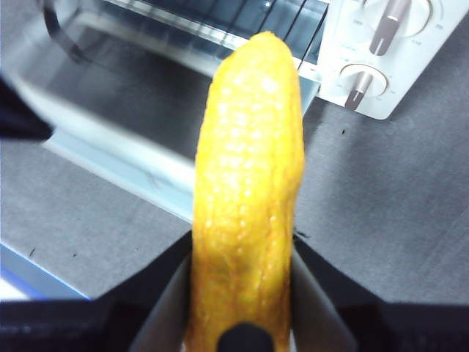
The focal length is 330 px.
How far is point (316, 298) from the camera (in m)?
0.087
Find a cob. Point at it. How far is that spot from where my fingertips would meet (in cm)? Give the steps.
Where the fingertips would meet: at (240, 238), depth ≈ 13.4 cm
Cob: at (249, 191), depth ≈ 9.2 cm
Ahead = object depth − fingertip depth = 9.2 − 13.4 = -4.2 cm
Right of the fingertips ≈ 0.3 cm
Down from the fingertips ≈ -2.1 cm
Total distance = √(ahead² + right² + down²) = √((-4.2)² + 0.3² + (-2.1)²) = 4.7 cm
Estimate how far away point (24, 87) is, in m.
0.378
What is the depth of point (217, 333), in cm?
9.2
